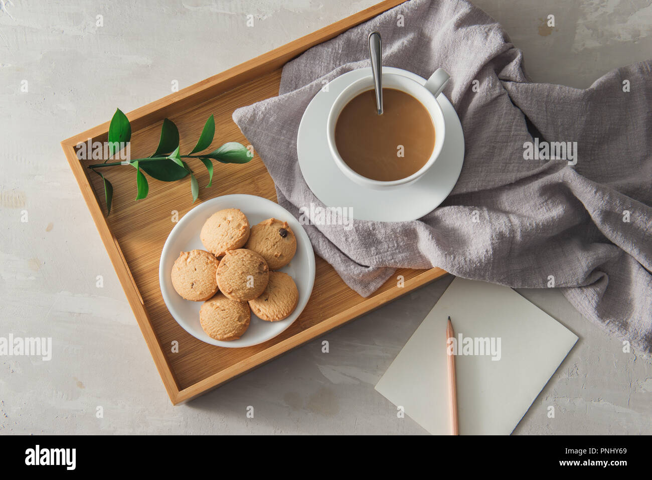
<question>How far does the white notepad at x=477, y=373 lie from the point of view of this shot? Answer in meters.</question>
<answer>It's roughly 0.602 m from the lens.</answer>
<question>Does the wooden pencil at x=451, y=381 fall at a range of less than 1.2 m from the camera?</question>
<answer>yes</answer>
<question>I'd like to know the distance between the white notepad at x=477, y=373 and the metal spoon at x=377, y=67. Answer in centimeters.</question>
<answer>They're about 30.9 cm apart.</answer>
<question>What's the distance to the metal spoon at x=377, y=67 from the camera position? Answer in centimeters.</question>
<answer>I'd estimate 51.8 cm.</answer>
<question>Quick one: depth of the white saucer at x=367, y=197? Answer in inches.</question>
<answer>It's roughly 22.0 in from the lens.</answer>
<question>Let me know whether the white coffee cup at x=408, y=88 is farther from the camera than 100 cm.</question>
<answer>no</answer>
